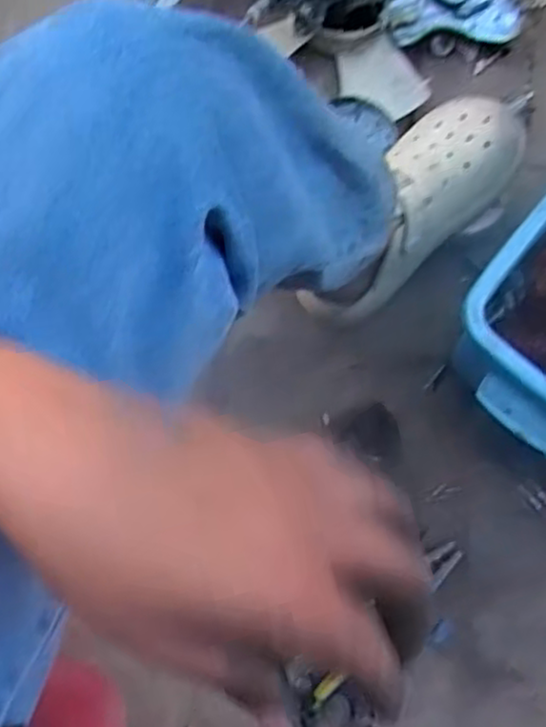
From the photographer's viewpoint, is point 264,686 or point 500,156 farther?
point 500,156

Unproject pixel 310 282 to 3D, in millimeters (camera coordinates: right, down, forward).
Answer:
(30, -66, 606)

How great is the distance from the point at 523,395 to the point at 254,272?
0.332 meters

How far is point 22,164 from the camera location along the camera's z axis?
0.287 metres

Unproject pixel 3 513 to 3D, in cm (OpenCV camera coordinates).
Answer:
(-7.5, 4.2, 20.4)

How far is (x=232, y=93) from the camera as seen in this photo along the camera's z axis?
0.333 metres

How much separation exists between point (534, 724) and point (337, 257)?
45.0 centimetres

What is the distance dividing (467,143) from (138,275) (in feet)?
1.501

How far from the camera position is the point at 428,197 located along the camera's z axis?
672 mm

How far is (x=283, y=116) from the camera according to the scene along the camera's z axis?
1.375ft

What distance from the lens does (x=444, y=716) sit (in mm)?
680

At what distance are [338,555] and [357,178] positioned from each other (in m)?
0.372

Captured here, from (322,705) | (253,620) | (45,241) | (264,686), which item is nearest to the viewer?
(253,620)

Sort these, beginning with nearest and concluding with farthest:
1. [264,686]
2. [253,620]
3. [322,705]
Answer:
[253,620] → [264,686] → [322,705]

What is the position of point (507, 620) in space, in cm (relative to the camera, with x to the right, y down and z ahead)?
(21.2, 23.4, 69.0)

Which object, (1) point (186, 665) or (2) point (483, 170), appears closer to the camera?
(1) point (186, 665)

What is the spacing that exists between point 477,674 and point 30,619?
45.9 centimetres

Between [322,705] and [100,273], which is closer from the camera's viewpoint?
[100,273]

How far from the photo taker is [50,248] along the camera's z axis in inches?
11.52

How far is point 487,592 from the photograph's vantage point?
694mm

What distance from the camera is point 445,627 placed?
0.693m

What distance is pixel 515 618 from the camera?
69.0 cm

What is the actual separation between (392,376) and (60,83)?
0.511 m
